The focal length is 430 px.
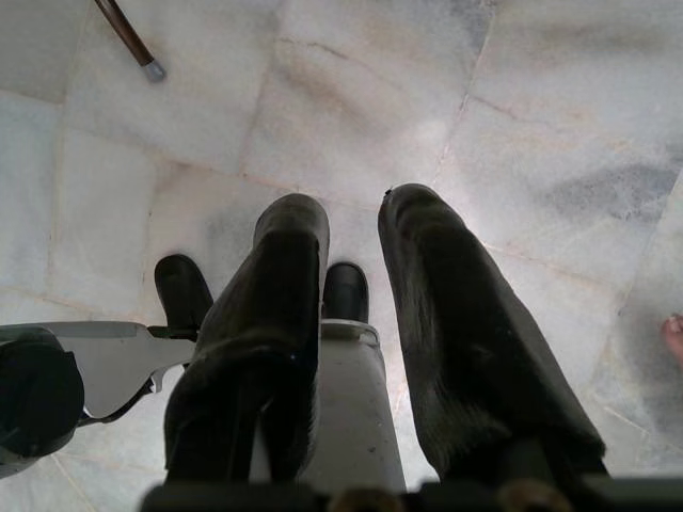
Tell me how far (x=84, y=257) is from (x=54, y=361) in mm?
362

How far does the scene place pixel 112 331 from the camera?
0.434m

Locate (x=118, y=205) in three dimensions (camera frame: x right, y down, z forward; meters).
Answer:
(-0.324, -0.068, 0.649)

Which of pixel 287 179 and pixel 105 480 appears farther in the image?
pixel 105 480

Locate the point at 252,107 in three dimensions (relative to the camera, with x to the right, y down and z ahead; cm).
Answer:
(-12.3, -20.7, 63.0)

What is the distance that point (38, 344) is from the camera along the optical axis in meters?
0.336

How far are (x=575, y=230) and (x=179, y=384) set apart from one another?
66.8 cm

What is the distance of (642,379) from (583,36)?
0.500 metres

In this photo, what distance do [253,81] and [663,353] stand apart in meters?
0.716

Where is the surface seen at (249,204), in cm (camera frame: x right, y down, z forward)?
(-13.0, -6.8, 64.0)

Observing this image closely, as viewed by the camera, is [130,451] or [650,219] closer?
[650,219]

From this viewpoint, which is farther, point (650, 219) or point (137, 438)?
point (137, 438)

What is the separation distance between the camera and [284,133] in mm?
630

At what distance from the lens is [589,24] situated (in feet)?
1.993

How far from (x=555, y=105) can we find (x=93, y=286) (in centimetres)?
72.6

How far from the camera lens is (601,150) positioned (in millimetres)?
619

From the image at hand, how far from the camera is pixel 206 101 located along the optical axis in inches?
24.89

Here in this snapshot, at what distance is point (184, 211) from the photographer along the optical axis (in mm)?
645

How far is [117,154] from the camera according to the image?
25.31 inches

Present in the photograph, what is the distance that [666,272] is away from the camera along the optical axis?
0.631 metres

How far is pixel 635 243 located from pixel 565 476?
692mm
